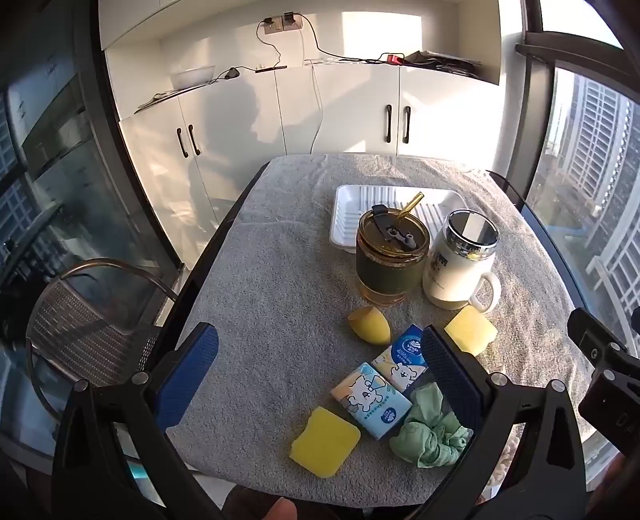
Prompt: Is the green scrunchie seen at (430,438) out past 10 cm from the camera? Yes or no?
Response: yes

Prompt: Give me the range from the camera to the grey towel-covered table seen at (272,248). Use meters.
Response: 0.431 m

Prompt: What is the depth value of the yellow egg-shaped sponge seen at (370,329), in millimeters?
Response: 274 mm

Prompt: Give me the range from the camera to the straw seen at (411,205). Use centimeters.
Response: 25.6 cm

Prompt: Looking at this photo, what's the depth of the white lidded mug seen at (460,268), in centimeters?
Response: 25.7 cm

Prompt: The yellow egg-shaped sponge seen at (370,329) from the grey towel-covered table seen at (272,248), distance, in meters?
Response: 0.233 m

